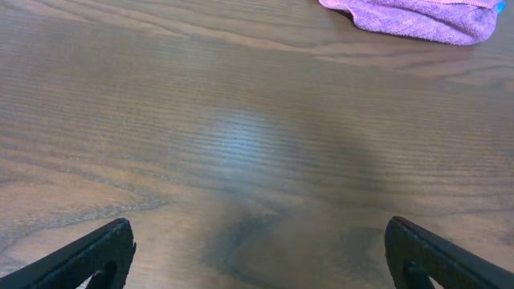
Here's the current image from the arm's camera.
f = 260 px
Relative to the jaws, the side-to-side position of the cloth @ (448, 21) is 22.8 centimeters right.
The cloth lies at roughly 30.6 centimeters from the camera.
